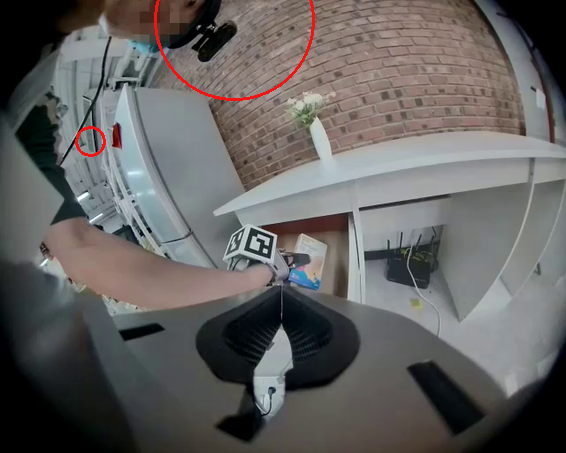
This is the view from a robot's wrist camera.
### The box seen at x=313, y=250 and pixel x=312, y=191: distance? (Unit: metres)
0.179 m.

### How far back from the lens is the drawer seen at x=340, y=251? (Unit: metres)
0.358 m.

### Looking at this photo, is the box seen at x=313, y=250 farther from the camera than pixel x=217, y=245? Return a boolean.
False

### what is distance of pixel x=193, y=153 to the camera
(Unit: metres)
0.584 m.

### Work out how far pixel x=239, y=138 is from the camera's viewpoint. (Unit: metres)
0.789 m.

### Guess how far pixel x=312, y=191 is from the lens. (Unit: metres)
0.257 m.

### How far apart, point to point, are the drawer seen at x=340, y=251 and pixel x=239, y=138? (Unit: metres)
0.901 m.

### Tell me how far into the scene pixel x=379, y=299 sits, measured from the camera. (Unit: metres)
0.595 m.

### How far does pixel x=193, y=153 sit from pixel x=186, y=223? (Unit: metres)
0.376 m.

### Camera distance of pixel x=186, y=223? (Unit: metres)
0.532 m.

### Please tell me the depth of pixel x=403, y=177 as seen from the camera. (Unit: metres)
0.177 m.

